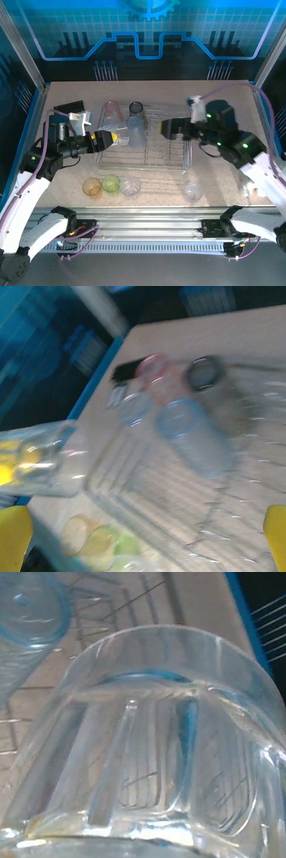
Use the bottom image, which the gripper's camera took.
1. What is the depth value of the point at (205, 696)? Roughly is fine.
4 inches.
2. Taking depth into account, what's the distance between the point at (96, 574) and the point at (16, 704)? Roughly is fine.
10 inches.
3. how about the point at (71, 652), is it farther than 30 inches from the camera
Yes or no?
No.
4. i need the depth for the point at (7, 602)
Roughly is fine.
9 inches.
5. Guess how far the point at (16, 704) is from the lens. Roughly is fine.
16 inches.
